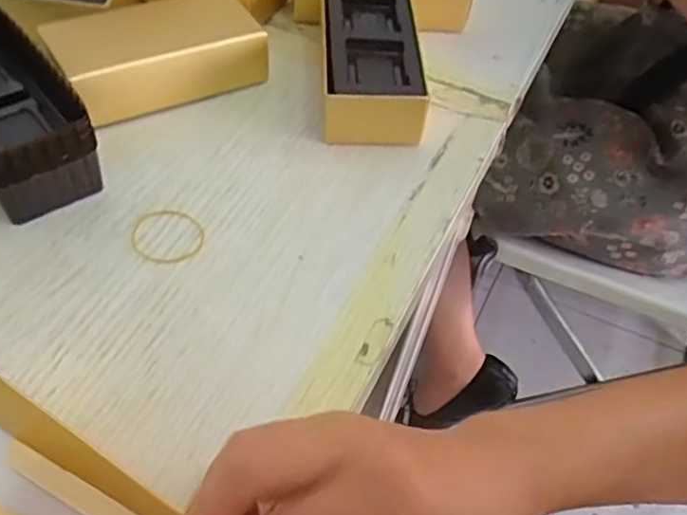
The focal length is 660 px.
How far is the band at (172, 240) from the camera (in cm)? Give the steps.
Endpoints: (130, 237), (206, 237)
Physical size ≈ 3.7 cm
Apparent size = 206 − 130 = 76 px
Distance from the camera = focal length × physical size / apparent size = 660 × 3.7 / 76 = 32.1 cm
